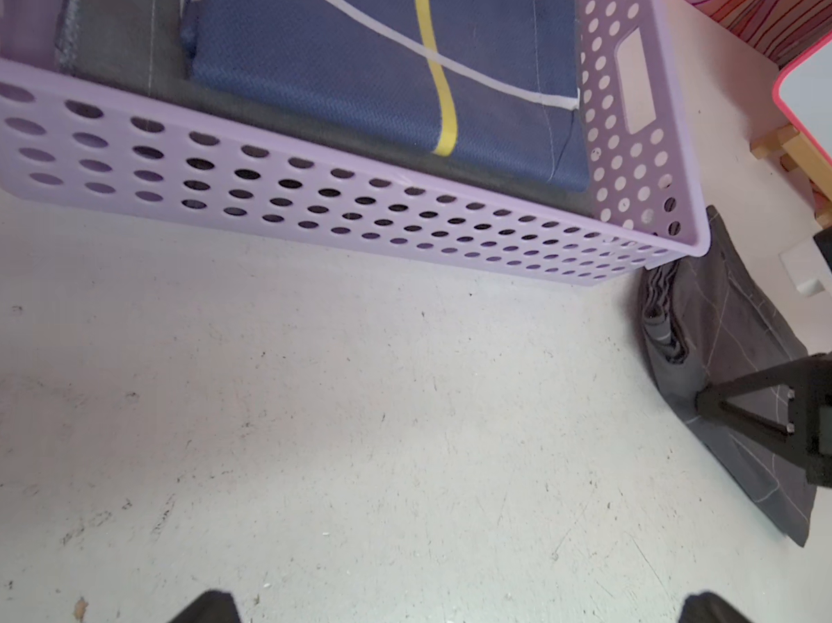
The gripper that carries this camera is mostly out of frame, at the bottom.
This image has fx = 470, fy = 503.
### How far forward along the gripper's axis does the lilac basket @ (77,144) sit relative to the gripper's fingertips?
About 90 millimeters, forward only.

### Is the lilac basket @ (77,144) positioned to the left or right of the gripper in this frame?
left

